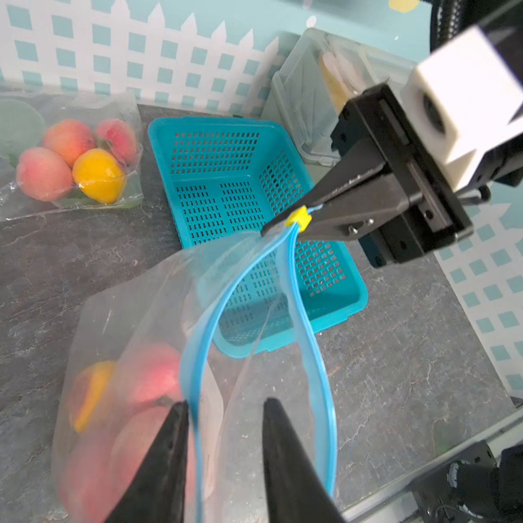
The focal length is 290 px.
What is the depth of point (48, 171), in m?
0.403
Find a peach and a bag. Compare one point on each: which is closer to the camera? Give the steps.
Peach: pixel (42, 173), depth ≈ 39.9 cm
Bag: pixel (4, 153), depth ≈ 44.6 cm
Depths: 39.9 < 44.6
Closer to the camera: peach
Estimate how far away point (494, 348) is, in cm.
67.0
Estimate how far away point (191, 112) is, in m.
0.638
